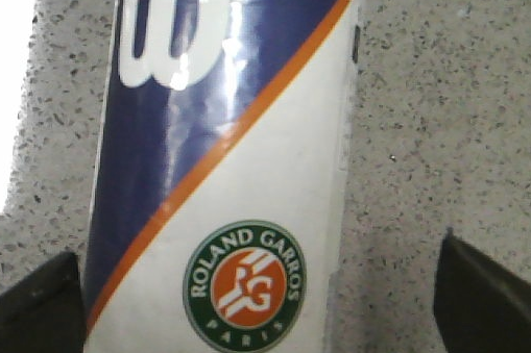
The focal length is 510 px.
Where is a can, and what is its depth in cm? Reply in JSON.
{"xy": [234, 156], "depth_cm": 11.4}
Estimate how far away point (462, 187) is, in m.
0.22
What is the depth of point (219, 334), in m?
0.11
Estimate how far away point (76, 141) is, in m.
0.18
